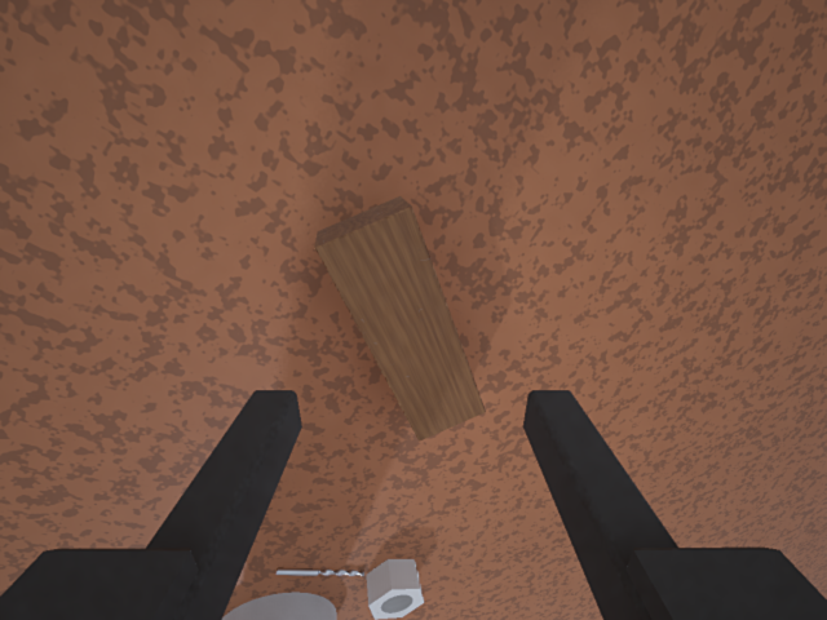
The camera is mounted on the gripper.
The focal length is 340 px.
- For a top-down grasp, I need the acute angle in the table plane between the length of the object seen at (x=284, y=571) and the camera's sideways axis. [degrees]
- approximately 25°
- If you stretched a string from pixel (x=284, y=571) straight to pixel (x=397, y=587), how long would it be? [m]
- approximately 0.080 metres
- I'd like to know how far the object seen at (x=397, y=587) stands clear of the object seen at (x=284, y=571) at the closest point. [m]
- approximately 0.005 metres
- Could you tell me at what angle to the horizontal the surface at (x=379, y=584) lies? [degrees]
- approximately 90°
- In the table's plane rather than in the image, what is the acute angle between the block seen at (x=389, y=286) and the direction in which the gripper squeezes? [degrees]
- approximately 70°
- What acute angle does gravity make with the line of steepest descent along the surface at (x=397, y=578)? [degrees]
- approximately 0°
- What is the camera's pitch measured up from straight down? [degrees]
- approximately 29°
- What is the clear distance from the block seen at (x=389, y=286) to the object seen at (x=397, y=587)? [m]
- approximately 0.149 metres
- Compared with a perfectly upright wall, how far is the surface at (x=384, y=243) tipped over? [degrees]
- approximately 90°
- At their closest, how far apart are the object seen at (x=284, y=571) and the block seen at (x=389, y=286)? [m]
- approximately 0.155 metres
